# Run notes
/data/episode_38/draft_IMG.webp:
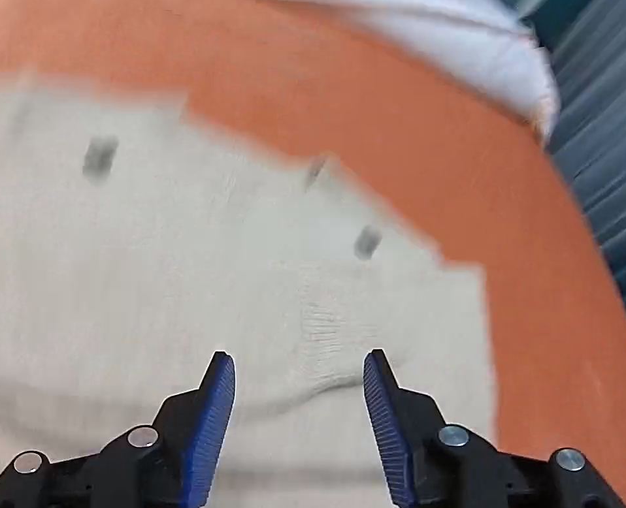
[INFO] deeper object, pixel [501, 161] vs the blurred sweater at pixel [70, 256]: pixel [501, 161]
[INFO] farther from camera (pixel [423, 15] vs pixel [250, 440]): pixel [423, 15]
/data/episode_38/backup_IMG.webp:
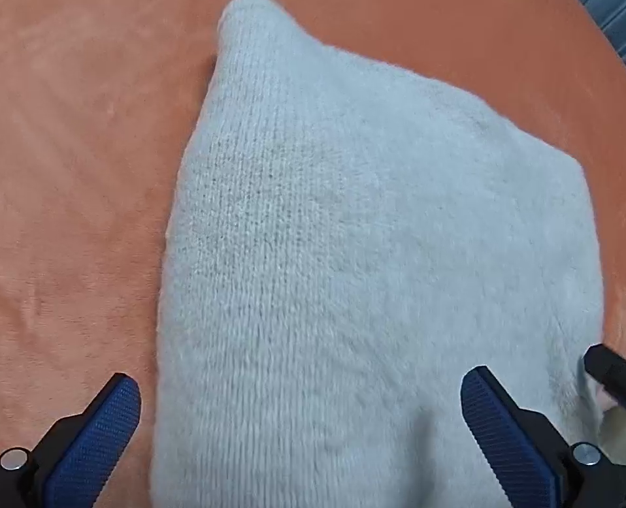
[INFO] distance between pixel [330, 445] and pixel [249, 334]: 0.049 meters
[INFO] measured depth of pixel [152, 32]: 0.219 meters
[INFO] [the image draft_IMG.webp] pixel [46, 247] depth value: 0.188 meters
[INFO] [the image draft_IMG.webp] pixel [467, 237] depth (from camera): 0.492 meters
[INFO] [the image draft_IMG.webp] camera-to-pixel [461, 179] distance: 0.591 meters
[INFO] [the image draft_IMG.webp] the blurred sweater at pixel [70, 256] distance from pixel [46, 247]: 0.016 meters
